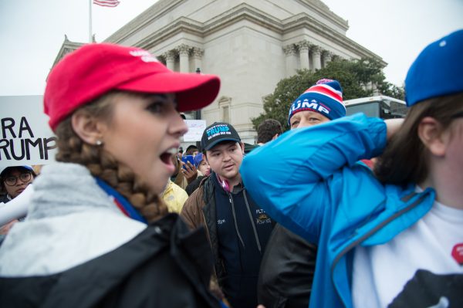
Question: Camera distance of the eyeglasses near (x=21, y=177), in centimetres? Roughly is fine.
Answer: ~185 cm.

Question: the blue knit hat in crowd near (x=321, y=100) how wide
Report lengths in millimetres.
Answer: ~182 mm.

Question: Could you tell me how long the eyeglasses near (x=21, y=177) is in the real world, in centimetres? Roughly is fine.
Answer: ~14 cm.

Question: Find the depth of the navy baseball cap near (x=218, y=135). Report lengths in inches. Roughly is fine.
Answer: ~60 in.

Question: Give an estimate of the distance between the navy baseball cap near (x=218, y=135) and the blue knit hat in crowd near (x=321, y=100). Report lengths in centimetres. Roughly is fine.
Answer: ~48 cm.

